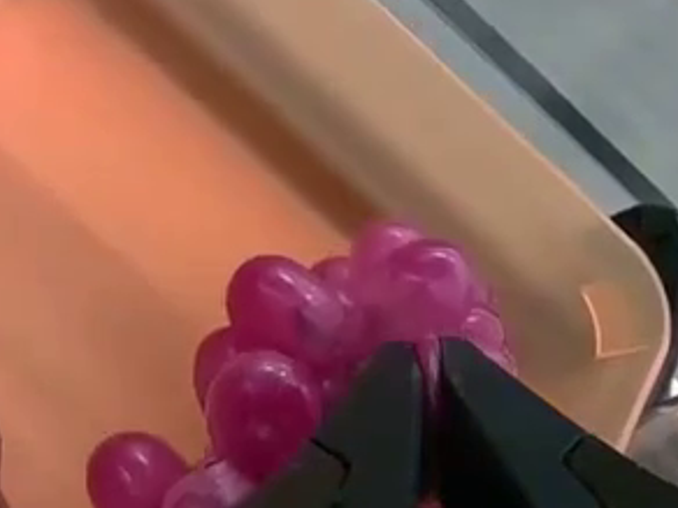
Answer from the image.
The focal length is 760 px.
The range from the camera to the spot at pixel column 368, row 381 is 4 in.
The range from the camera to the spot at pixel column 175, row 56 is 8 in.
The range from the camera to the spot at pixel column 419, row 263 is 5 in.
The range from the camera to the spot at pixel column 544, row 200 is 7 in.
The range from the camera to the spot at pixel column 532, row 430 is 3 in.
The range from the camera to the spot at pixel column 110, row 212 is 8 in.
